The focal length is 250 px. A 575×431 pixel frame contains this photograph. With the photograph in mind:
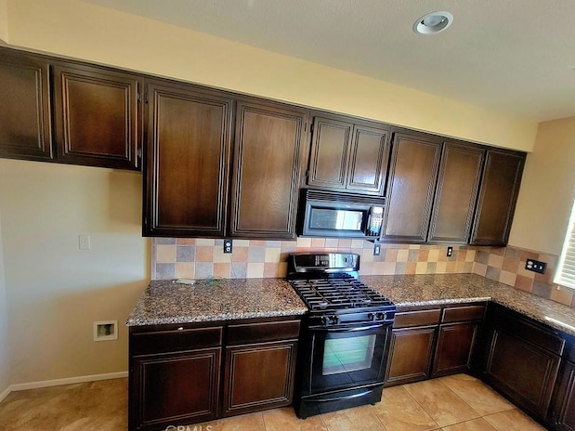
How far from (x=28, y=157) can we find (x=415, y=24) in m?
2.32

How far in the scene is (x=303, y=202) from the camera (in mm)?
1986

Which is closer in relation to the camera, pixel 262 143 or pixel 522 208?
pixel 262 143

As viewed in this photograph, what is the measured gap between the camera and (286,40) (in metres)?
1.60

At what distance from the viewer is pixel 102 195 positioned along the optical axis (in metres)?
1.92

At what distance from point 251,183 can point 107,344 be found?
1.81 metres

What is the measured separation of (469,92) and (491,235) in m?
1.56

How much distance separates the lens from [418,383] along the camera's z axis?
2.33 metres

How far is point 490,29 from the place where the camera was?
132 cm

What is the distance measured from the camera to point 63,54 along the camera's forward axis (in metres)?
1.41

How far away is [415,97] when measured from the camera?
214 centimetres

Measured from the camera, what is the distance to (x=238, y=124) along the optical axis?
1.78 m

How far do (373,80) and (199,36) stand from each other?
1322mm

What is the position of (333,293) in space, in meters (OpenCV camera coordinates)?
(0.38, 0.64, 2.05)

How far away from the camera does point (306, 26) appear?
1444 mm

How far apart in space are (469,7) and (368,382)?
2468 mm

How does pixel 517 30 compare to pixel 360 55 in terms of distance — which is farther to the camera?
pixel 360 55

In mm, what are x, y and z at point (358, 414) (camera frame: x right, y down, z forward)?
(556, 1567, 1944)

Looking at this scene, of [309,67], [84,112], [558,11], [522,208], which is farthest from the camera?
[522,208]

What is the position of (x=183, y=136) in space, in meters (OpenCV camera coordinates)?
(-0.70, -0.54, 1.69)

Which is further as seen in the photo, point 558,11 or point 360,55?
point 360,55

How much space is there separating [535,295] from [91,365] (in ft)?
13.5

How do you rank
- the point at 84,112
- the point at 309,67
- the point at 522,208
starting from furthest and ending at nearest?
1. the point at 522,208
2. the point at 309,67
3. the point at 84,112
